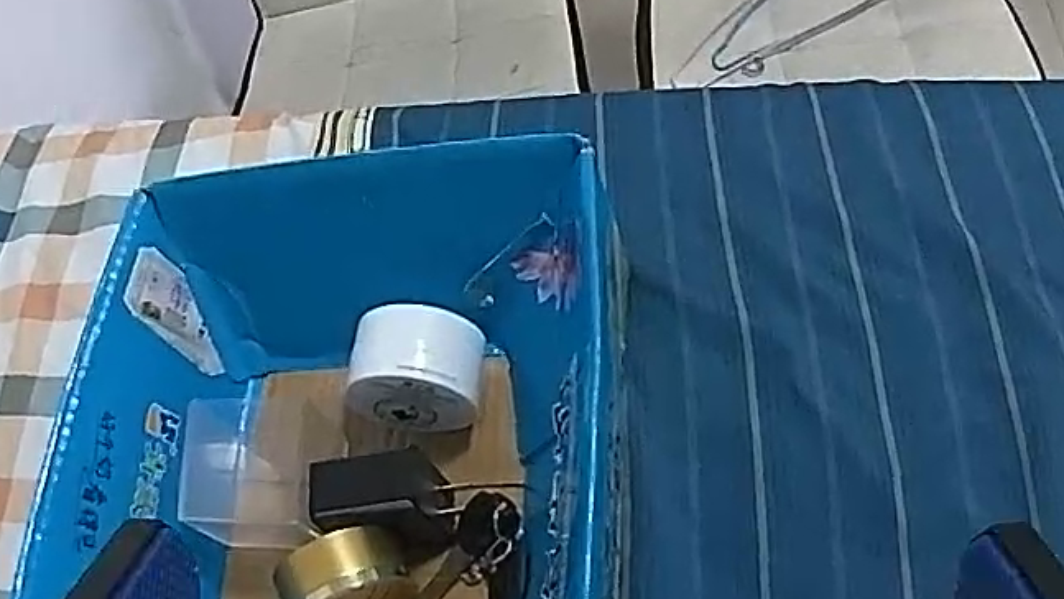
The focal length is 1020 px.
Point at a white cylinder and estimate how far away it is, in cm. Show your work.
Pixel: (415, 371)
Edges: (351, 357), (479, 378)
Size in pixels = √((479 - 351)² + (378 - 357)²) = 130 px
Physical size ≈ 6.2 cm
Distance = focal length × physical size / size in pixels = 1020 × 6.2 / 130 = 48.6 cm
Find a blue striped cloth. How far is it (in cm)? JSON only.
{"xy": [994, 446], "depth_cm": 46.0}
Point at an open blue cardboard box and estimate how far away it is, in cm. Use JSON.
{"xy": [587, 446], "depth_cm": 38.6}
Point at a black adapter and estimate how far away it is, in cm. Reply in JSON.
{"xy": [374, 487], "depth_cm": 45.1}
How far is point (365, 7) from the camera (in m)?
1.241
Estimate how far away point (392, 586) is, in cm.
44.0
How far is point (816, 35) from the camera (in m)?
1.052
